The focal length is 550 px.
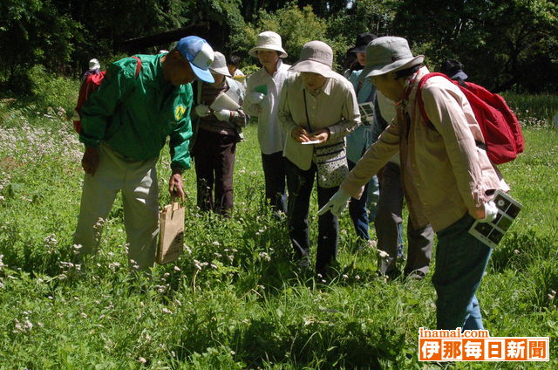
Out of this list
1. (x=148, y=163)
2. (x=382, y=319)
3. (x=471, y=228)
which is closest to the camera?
(x=471, y=228)

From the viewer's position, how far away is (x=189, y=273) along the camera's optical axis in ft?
13.7

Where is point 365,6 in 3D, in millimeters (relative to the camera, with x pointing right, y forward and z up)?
(4277, 27344, 8791)

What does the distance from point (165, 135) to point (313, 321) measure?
175cm

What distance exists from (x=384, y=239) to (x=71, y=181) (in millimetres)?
4305

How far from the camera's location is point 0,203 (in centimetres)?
555

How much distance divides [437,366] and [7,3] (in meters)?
13.5

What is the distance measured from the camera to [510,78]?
32.3 m

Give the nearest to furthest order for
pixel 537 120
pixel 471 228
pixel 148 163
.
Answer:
pixel 471 228 < pixel 148 163 < pixel 537 120

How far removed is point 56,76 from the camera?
67.5 ft

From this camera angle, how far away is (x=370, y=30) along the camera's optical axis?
2833cm

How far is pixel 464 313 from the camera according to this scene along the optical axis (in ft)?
10.1

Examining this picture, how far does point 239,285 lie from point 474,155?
204 cm

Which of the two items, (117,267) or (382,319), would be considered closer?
(382,319)

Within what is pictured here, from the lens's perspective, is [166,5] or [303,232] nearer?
[303,232]

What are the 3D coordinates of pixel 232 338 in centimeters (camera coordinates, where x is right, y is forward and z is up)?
(-28, 328, -91)

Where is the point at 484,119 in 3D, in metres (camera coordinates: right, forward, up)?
(1.07, 2.90, 0.34)

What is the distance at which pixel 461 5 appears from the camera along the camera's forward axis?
28.8 metres

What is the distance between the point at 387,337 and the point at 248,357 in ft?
2.70

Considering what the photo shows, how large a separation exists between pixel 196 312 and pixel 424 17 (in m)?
27.8

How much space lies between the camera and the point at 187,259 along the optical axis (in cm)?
420

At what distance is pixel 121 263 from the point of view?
4234mm

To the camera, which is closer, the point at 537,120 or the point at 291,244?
the point at 291,244
